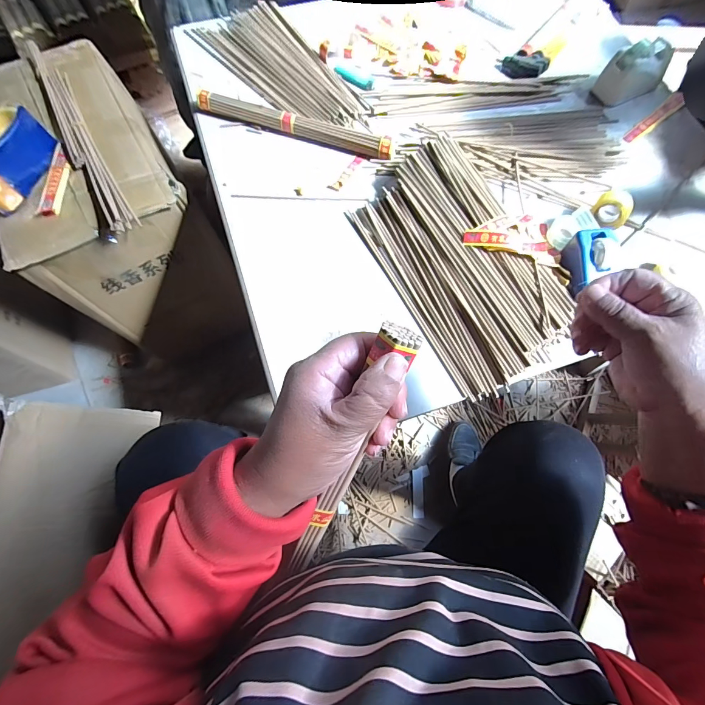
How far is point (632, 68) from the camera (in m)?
0.549
